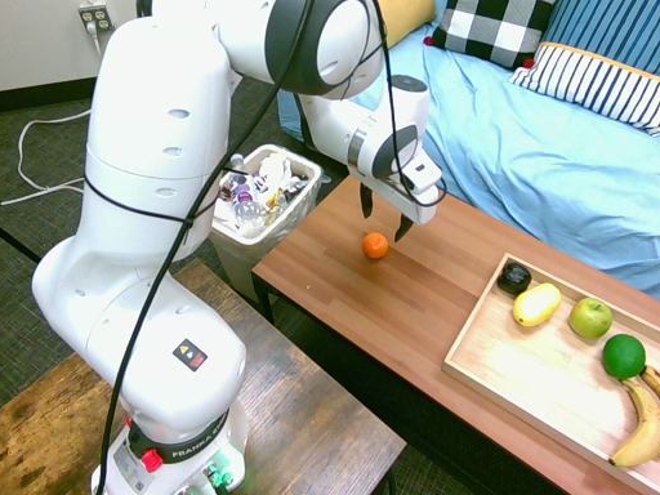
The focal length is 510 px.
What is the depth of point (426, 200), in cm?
89.6
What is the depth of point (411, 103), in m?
0.803
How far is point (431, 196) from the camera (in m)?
0.902
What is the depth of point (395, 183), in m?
0.942
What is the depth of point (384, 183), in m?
0.962
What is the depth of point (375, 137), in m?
0.774
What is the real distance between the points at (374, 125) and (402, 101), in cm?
6.3
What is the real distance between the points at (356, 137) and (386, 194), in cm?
21.7
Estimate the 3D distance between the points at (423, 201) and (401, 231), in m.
0.123
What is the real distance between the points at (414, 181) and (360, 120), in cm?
15.9
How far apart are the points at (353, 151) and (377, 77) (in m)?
0.197
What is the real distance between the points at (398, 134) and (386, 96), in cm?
7.3
